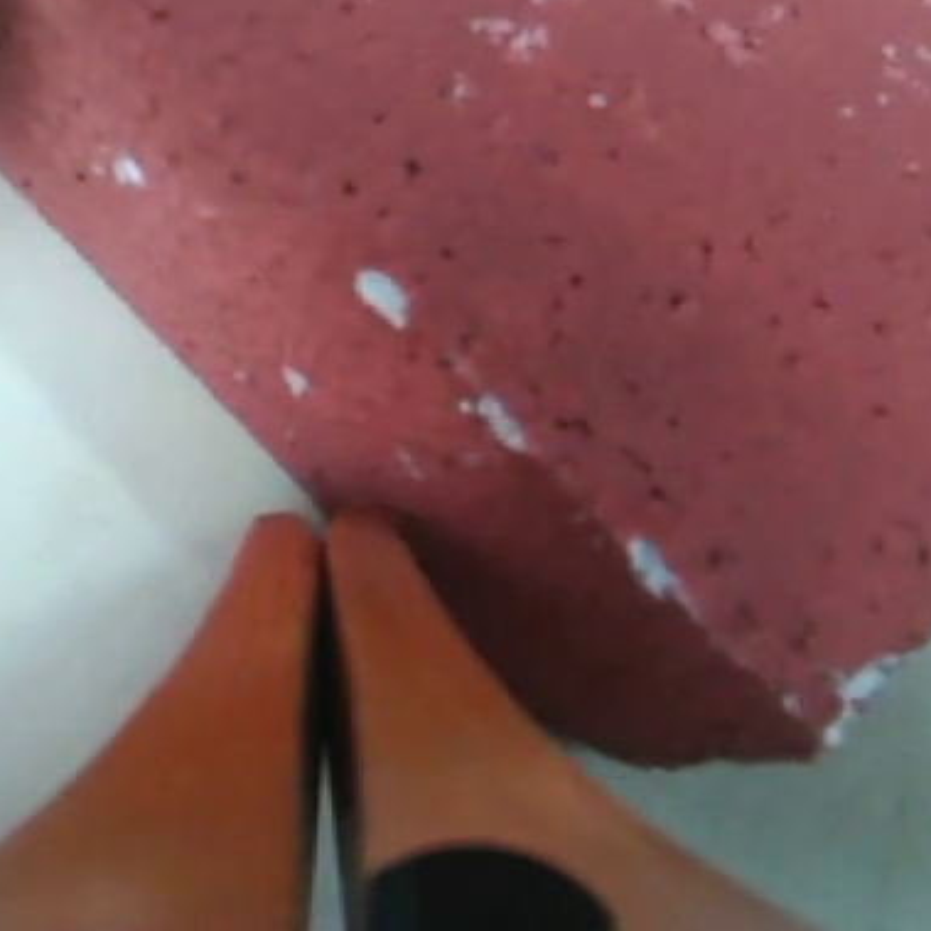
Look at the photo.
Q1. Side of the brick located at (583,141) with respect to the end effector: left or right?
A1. Right

